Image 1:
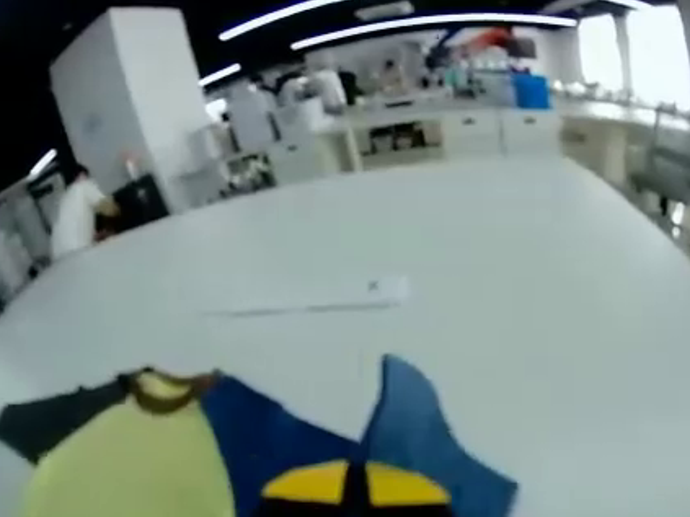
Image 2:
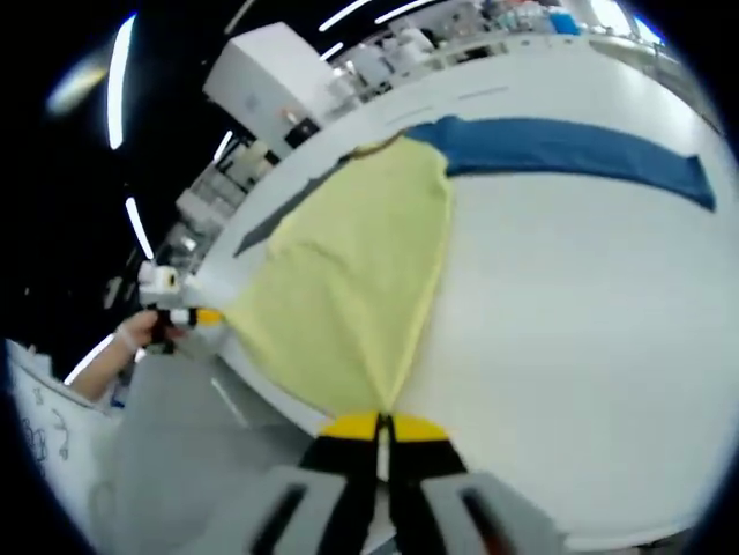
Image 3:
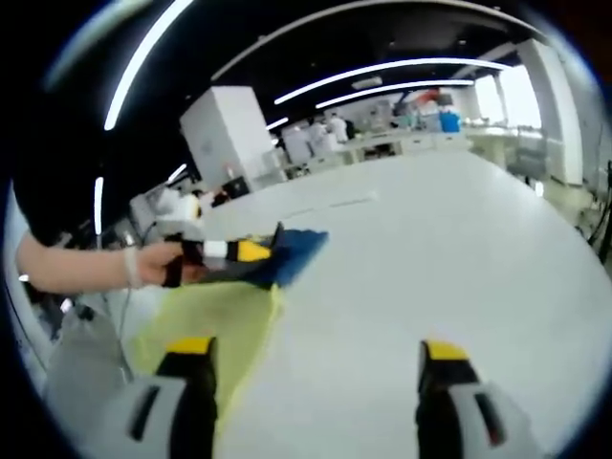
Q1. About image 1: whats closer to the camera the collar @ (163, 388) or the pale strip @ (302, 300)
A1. the collar

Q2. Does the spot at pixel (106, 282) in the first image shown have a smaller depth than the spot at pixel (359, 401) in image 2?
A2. no

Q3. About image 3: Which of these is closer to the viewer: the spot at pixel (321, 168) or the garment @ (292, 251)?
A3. the garment @ (292, 251)

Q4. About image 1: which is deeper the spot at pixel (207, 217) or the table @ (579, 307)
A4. the spot at pixel (207, 217)

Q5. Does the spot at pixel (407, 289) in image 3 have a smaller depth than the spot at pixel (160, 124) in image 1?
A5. yes

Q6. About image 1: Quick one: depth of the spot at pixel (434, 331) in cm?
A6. 33.4 centimetres

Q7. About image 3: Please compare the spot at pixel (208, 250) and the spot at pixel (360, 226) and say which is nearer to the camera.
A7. the spot at pixel (208, 250)

